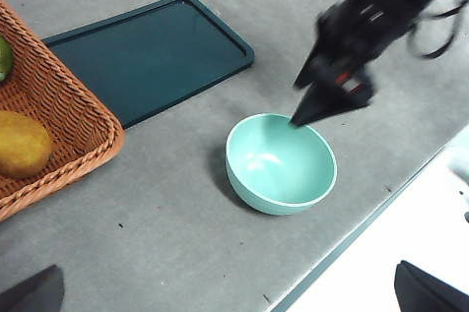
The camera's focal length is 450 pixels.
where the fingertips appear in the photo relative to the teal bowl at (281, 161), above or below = below
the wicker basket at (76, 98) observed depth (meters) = 0.44
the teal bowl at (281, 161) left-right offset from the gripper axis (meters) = 0.06 right
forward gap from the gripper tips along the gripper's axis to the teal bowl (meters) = 0.40
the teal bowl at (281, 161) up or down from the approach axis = down
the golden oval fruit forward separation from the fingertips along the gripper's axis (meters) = 0.28
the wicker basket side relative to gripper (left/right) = left
